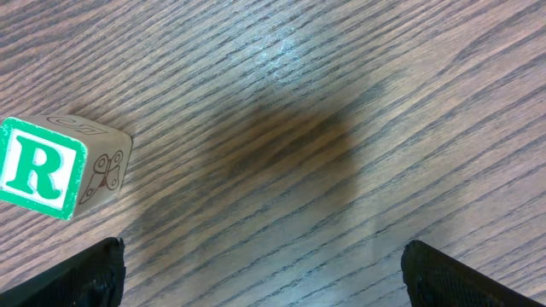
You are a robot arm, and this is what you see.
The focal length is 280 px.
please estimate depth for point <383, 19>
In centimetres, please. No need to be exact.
About 11 centimetres

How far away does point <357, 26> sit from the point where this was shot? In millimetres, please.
About 112 millimetres

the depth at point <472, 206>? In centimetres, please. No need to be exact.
About 12 centimetres

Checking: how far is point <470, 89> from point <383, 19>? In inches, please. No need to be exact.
About 2 inches

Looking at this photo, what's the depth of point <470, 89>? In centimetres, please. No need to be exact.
About 11 centimetres

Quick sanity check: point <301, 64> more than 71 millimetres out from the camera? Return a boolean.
True

